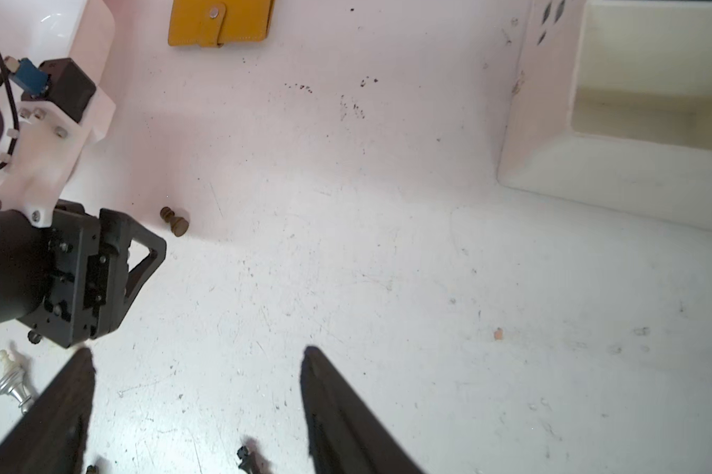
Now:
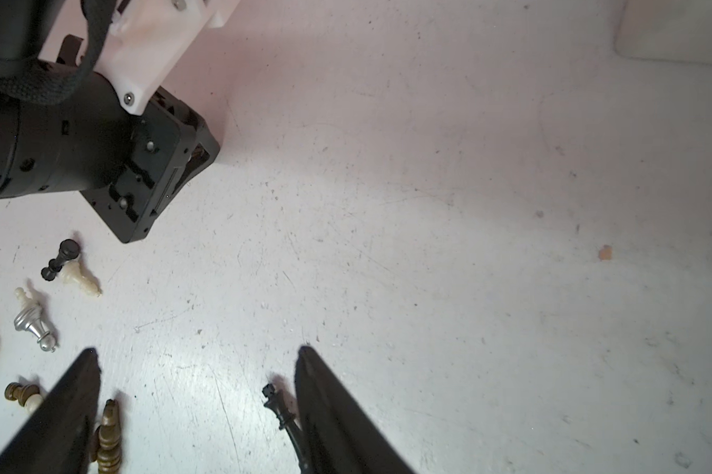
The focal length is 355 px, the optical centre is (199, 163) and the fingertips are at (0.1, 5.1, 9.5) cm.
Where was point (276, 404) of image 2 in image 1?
[249, 465]
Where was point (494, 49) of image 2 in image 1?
[417, 169]
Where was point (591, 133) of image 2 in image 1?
[485, 240]
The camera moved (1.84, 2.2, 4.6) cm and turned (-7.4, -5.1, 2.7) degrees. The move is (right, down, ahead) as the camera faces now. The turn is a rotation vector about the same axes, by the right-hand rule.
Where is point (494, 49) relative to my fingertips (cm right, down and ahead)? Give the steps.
Match in image 1: (417, 169)
Lens distortion: small, but non-square pixels can throw off triangulation
Depth ~ 19.5 cm
Right of the camera ~ 16.3 cm
Down from the camera ~ -5.9 cm
Offset = (right, down, depth) - fingertips = (16.3, -5.9, 19.5) - (0.1, 5.1, 9.5) = (16.2, -11.0, 10.0) cm
Between the fingers? no
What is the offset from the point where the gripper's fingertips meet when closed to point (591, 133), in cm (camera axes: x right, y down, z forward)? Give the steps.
Match in image 1: (485, 240)
Lens distortion: small
Without the rotation = (485, 240) rotated by (7.4, 5.1, -2.7) degrees = (538, 182)
Shift in x = 538 - 591 = -53 px
Pixels from centre = 538 - 199 = 339 px
Depth = (focal length * move right - pixels from centre * move ahead) / shift = (355 * 1.84 - 339 * 4.6) / (-53) = (653.2 - 1559.4) / (-53) = -906.2 / (-53) = 17.1 cm
Right of the camera = (x - centre x) * depth / focal length = (591 - 199) * 17.1 / 355 = 18.9 cm
Down from the camera = (y - centre y) * depth / focal length = (133 - 163) * 17.1 / 355 = -1.4 cm
Offset = (right, down, depth) - fingertips = (18.9, -1.4, 17.1) - (0.1, 5.1, 9.5) = (18.8, -6.5, 7.6) cm
Between the fingers? no
